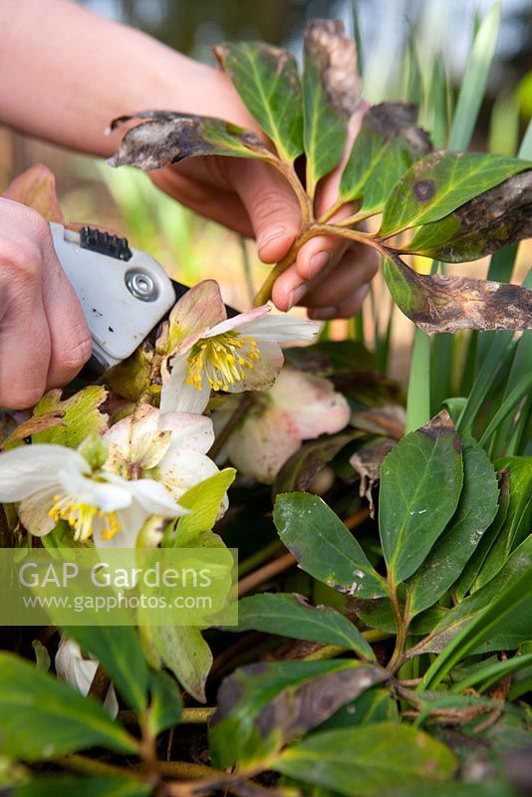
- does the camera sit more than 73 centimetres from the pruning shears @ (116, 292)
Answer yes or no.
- No.
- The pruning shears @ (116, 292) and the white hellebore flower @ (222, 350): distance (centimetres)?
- 5.9 centimetres or so.
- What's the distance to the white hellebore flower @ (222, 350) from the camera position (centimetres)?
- It's about 48.5 centimetres away.
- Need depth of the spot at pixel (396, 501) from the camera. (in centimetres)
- It's 44.4 centimetres away.
